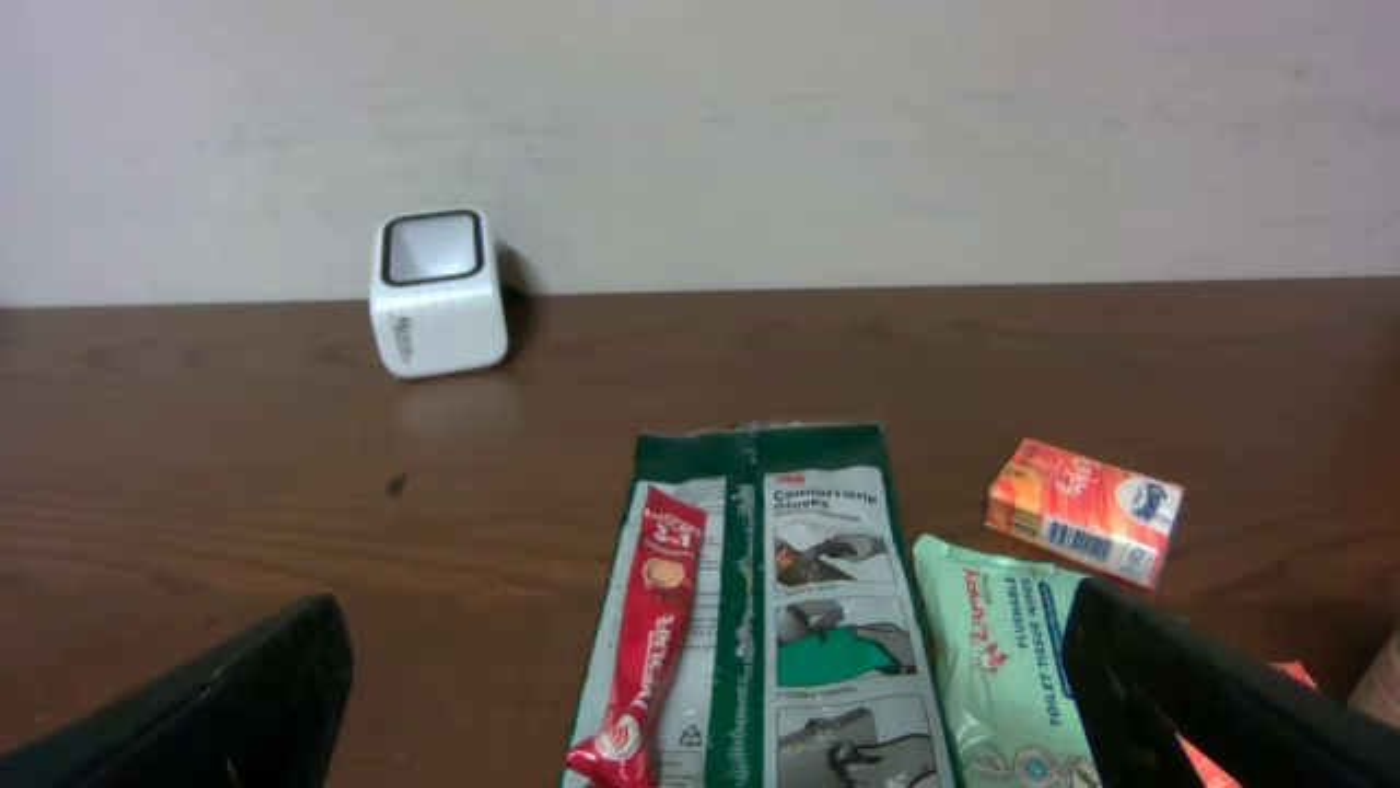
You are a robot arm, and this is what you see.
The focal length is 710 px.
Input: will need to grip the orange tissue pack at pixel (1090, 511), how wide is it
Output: Roughly 47 mm
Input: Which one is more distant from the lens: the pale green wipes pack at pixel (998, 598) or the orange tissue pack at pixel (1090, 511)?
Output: The orange tissue pack
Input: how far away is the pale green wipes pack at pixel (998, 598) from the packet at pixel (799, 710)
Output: Roughly 90 mm
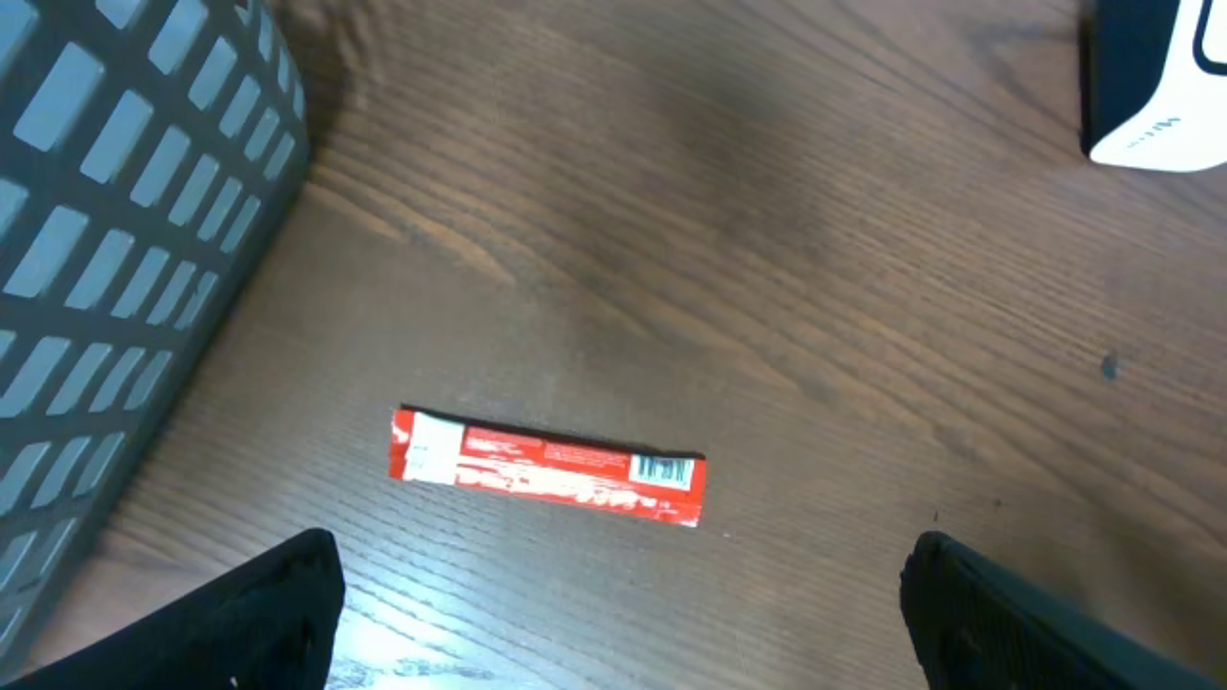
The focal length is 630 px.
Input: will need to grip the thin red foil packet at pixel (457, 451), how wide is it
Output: Roughly 33 mm
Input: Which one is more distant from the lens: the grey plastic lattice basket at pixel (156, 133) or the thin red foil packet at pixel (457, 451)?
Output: The thin red foil packet
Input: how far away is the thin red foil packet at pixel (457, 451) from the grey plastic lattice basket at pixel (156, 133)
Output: Roughly 180 mm
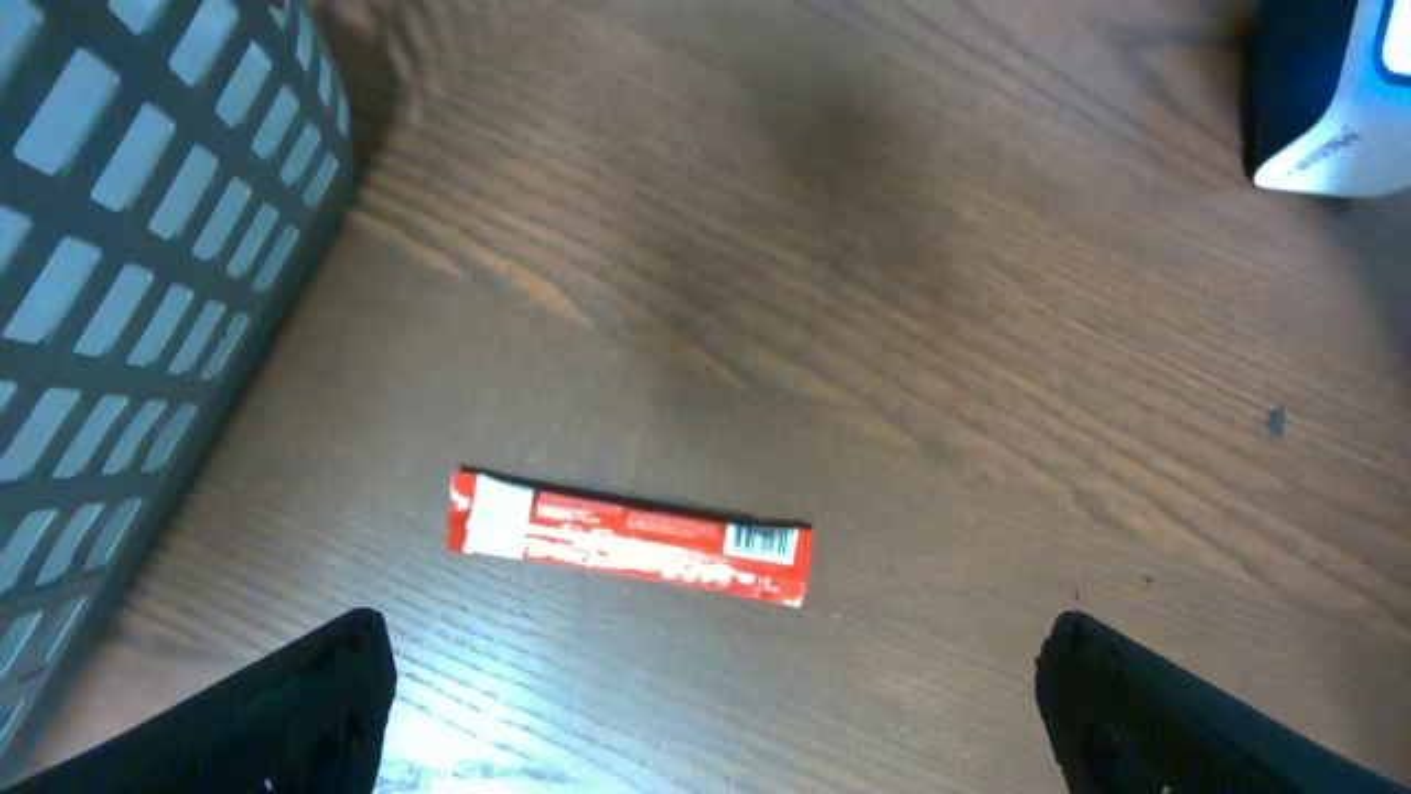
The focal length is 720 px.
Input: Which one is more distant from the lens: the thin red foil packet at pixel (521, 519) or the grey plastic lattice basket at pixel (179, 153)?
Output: The thin red foil packet
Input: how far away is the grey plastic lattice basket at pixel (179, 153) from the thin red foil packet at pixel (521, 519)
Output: Roughly 179 mm
